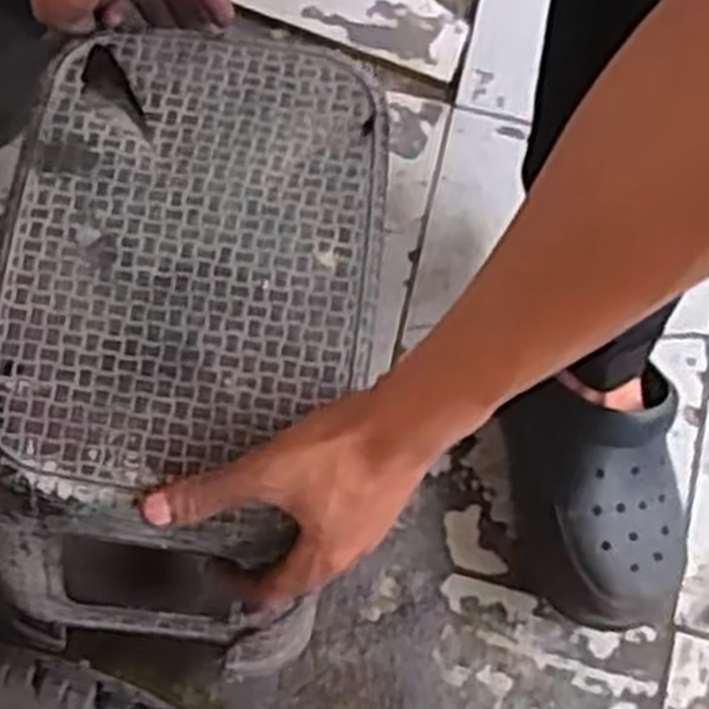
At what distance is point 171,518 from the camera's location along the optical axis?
48.6 centimetres

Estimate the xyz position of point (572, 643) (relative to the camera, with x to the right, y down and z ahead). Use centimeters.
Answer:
(16.3, 22.2, 84.3)

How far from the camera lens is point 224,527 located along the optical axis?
512mm

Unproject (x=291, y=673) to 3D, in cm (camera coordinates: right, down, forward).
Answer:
(-4.7, 24.1, 79.3)

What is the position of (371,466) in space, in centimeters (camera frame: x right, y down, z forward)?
(0.6, 5.0, 47.7)

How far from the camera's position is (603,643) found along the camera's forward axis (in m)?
0.846

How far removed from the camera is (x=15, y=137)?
87.6cm

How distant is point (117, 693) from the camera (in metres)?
0.616

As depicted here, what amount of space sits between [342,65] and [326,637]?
1.373 ft

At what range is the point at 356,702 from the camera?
79.6 cm

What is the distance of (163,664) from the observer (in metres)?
0.764

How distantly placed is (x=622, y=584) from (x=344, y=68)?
0.408 metres

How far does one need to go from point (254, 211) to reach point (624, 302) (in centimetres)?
25.3

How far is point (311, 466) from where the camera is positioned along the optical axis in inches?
18.80

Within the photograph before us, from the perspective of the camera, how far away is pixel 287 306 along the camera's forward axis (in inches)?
21.90

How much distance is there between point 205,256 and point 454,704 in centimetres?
42.9
